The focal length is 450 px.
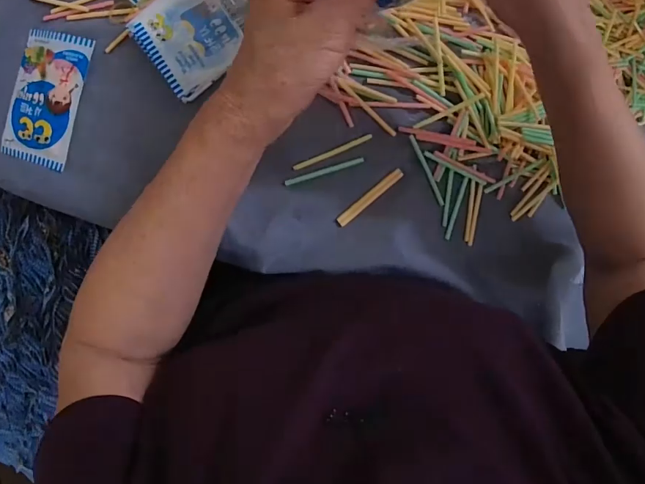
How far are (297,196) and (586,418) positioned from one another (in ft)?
0.808

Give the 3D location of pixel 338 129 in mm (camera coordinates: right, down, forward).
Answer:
(12, -84, 331)

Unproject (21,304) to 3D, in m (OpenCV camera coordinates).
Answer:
(-0.392, 0.090, 0.494)

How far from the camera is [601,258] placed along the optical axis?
0.953ft

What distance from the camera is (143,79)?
0.998 ft

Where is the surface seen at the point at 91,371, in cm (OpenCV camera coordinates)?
(-14.8, 8.7, 25.7)

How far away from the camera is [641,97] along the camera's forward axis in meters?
0.356

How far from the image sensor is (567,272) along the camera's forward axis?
381 millimetres

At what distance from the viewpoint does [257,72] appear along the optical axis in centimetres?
21.1

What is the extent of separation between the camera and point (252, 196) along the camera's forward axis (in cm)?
33.3

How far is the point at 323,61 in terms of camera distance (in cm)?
21.1

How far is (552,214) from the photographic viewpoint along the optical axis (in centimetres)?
36.9

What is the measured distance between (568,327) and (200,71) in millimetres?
398

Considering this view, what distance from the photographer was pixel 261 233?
0.335 meters

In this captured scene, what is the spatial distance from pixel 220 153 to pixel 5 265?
0.442 m
